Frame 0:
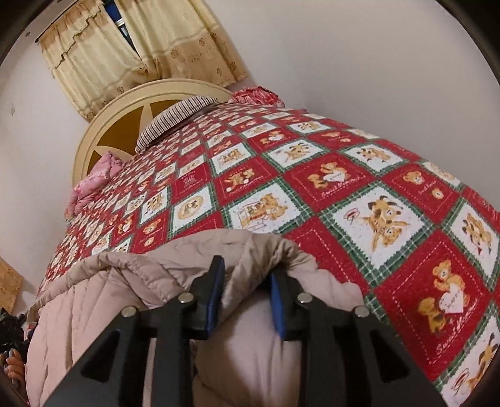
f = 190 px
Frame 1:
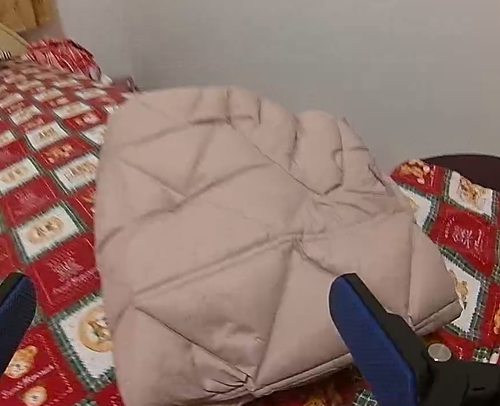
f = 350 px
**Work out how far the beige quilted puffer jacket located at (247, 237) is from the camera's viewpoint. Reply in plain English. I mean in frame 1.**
It's 21.3 cm away.

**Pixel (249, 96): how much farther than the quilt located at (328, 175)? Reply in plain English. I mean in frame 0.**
The gap is 93.8 cm.

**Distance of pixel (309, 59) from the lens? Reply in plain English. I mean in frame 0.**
Pixel (309, 59) sits about 102.2 cm away.

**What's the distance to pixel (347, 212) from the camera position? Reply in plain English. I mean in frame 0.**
About 16.0 cm from the camera.

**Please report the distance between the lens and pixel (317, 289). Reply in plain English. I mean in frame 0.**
Looks like 10.3 cm.

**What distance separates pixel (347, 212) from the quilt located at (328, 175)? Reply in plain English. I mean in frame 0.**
6.7 cm

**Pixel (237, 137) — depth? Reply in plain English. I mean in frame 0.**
44.4 cm from the camera.

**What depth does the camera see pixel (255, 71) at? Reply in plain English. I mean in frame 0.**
Roughly 124.6 cm.

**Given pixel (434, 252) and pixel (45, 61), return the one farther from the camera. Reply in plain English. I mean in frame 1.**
pixel (45, 61)

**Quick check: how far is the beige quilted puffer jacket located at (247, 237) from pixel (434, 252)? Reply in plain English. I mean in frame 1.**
That's roughly 12.8 cm.

